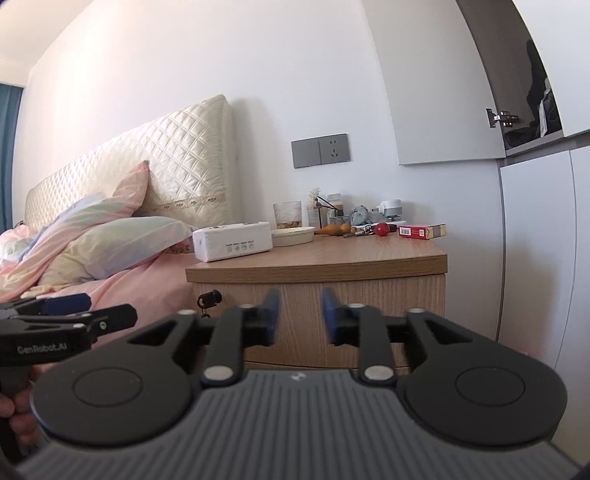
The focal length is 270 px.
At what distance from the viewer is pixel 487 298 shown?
0.71 m

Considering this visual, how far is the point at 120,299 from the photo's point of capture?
38.9cm

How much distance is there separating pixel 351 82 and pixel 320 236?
1.621 feet

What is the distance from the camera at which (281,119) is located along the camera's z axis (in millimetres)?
836

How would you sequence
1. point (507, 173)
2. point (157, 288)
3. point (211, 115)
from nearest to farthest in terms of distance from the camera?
point (157, 288) → point (507, 173) → point (211, 115)

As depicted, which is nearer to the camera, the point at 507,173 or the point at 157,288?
the point at 157,288

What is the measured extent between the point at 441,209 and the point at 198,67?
101.0cm

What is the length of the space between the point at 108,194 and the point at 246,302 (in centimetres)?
71.5

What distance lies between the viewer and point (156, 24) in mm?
921

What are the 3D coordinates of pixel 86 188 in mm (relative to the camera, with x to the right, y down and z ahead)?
(-945, -176, 936)

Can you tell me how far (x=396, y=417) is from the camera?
0.134ft

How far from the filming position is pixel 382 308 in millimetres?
353

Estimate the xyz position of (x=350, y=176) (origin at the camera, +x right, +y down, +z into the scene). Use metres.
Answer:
(0.151, -0.156, 0.800)

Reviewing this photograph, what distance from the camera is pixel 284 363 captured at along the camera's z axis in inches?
15.92

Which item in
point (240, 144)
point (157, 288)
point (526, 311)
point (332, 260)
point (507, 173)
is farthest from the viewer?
point (240, 144)

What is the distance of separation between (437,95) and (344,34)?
0.37 meters

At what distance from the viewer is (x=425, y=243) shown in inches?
16.39

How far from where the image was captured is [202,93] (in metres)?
0.90

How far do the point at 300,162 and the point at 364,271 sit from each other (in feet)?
1.82

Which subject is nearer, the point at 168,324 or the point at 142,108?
the point at 168,324

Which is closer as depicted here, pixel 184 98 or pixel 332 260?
pixel 332 260

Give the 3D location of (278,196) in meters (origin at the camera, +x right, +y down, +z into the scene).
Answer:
(-0.068, -0.100, 0.863)

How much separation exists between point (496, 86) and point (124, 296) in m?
1.10
